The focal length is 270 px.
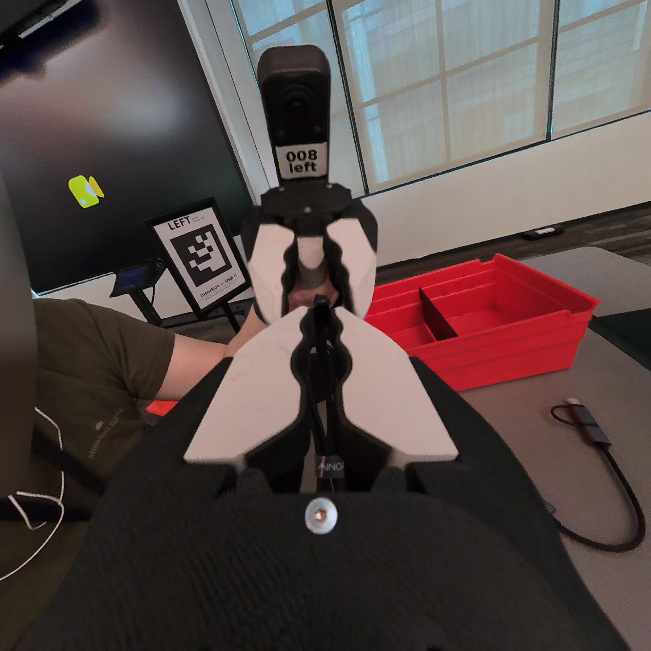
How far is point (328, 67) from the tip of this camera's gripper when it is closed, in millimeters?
148

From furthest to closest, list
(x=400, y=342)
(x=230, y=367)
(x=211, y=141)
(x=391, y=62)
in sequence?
(x=391, y=62) > (x=211, y=141) > (x=400, y=342) > (x=230, y=367)

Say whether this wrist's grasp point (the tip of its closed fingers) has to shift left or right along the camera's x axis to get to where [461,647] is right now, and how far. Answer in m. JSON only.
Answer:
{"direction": "right", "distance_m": 0.020}

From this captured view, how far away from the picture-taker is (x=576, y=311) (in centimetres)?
33.2

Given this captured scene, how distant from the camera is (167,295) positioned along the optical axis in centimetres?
294.6

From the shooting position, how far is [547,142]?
2.29 metres

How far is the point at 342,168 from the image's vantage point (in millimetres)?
2570

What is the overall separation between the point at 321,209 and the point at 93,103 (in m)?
1.69

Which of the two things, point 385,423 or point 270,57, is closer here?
point 385,423

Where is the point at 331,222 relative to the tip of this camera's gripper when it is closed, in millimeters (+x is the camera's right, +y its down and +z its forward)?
(5, -70, 59)

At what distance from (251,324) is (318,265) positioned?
0.21m

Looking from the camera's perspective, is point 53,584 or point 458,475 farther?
point 53,584

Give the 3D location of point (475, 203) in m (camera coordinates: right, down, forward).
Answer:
(1.394, -1.138, 2.543)

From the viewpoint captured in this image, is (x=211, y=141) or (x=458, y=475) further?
(x=211, y=141)

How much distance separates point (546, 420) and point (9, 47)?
2179mm

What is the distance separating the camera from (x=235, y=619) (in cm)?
3.9

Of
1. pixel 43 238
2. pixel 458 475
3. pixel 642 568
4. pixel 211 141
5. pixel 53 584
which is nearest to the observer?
pixel 458 475

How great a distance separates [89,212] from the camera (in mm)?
1456

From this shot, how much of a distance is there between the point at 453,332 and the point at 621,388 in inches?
7.48

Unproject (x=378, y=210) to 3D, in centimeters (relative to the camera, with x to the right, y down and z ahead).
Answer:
(52.3, -113.0, 267.4)

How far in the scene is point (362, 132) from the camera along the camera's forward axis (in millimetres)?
2437

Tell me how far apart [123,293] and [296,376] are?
1859mm

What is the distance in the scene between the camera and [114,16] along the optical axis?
1.05 m

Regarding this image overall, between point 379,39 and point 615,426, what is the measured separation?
2990 mm

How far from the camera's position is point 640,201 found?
239.6 centimetres

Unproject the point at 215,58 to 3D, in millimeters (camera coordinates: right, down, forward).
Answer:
(-841, -2041, 2088)

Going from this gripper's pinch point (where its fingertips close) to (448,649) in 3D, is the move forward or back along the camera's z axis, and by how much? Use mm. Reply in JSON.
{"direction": "back", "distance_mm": 108}
